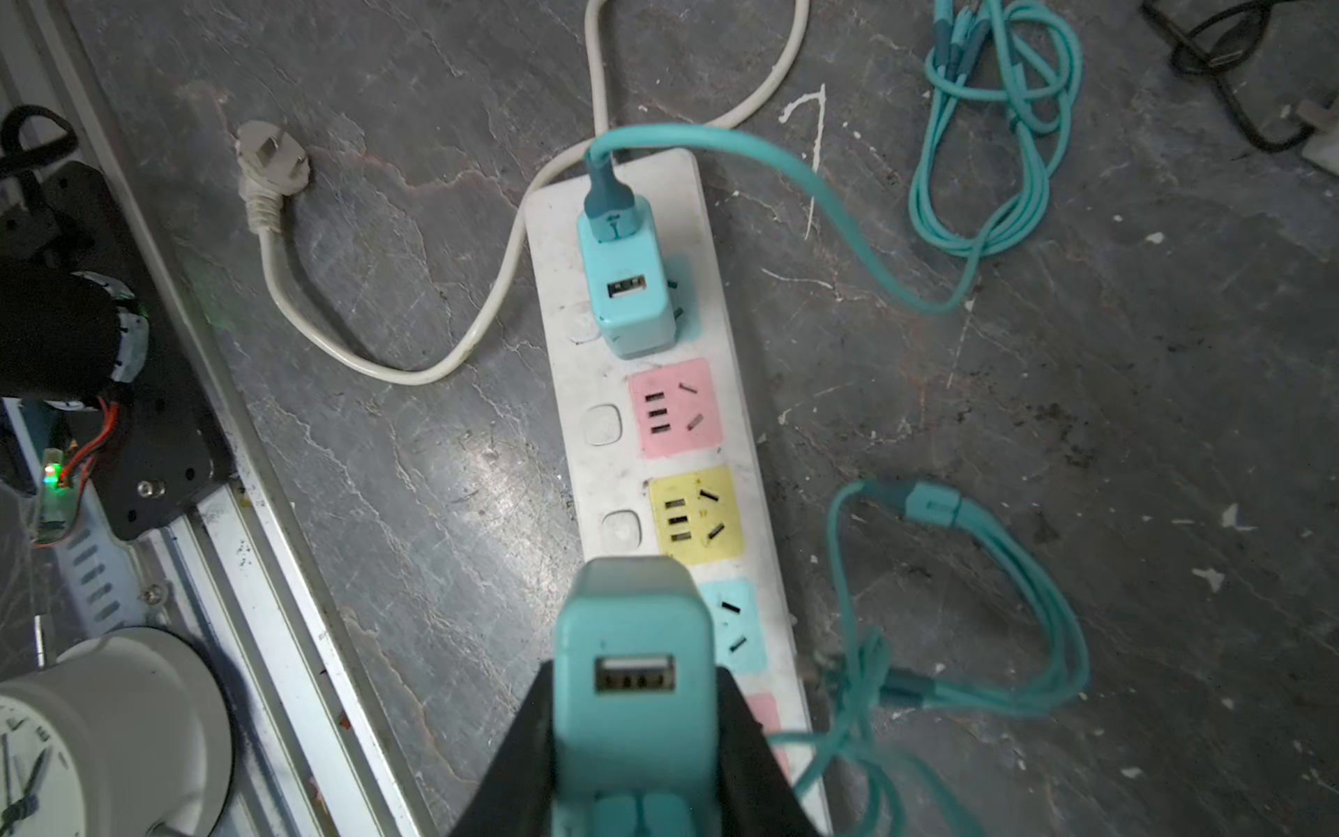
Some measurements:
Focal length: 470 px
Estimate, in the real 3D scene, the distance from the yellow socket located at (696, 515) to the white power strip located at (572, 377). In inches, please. Around 2.9 inches, point to point.
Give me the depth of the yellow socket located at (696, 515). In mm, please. Around 188 millimeters.
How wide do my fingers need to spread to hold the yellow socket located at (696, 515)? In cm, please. About 3.3 centimeters, judging by the image.
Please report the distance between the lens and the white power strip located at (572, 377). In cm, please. Roughly 19.8 centimeters.
